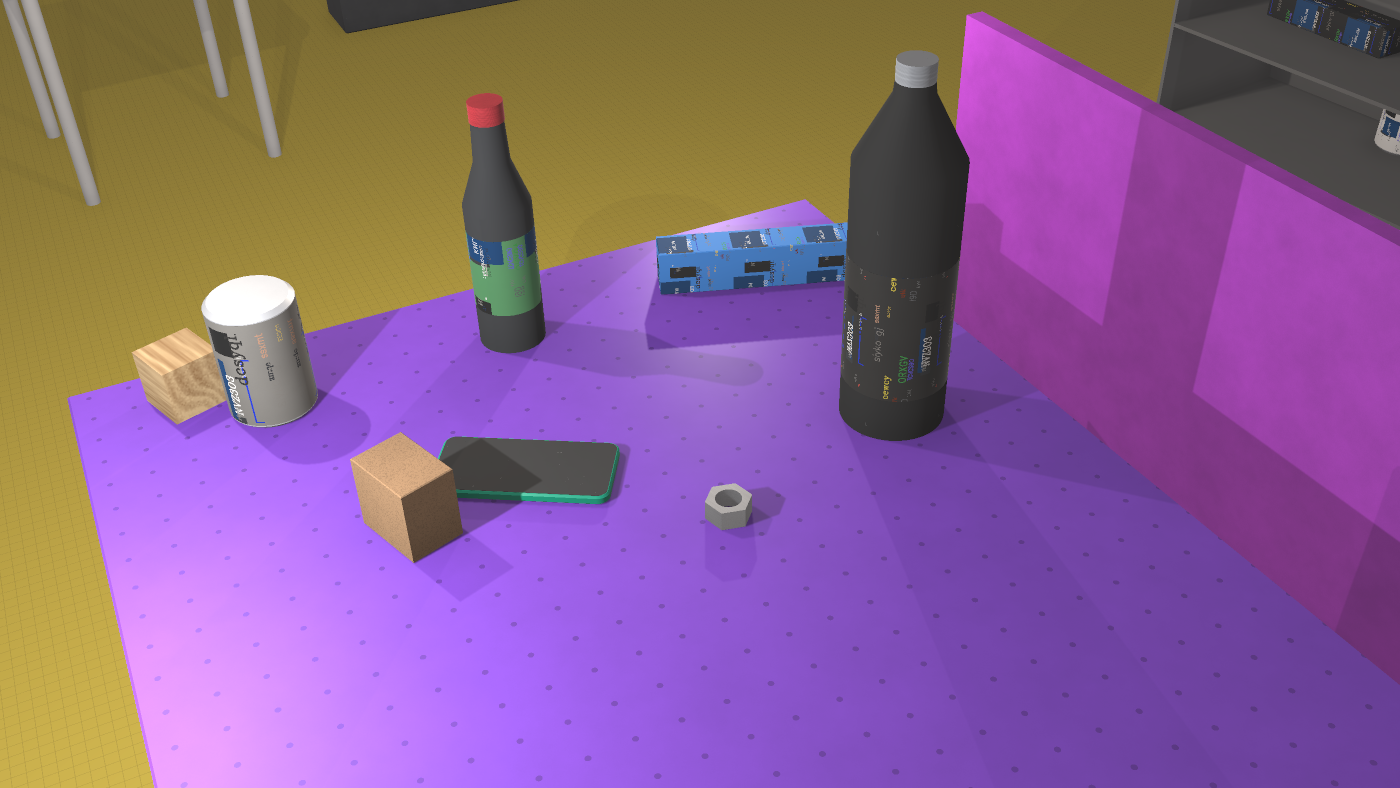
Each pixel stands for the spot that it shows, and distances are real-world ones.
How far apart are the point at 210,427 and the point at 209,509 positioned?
0.361ft

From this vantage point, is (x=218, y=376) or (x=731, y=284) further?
(x=731, y=284)

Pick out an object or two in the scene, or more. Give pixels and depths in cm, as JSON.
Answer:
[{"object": "bottle", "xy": [902, 259], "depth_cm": 102.0}, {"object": "phone", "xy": [531, 469], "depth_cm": 108.8}]

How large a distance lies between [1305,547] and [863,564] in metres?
0.47

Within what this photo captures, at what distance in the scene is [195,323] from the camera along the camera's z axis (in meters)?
2.42

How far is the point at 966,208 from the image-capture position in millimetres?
1547

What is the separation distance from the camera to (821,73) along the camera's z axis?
10.632ft

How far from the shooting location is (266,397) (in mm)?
1132

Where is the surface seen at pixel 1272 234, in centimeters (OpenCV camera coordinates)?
(48.2, -13.4, 115.2)

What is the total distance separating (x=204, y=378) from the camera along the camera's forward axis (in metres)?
1.16

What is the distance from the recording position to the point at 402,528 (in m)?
1.00

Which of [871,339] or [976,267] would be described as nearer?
[871,339]

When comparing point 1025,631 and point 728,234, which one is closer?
point 1025,631

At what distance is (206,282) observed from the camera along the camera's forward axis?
8.297 feet

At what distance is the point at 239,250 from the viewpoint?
2622mm

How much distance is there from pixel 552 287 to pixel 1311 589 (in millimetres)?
752

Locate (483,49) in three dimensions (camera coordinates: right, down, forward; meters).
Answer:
(-0.539, -0.857, 3.406)

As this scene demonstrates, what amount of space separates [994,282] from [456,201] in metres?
1.50
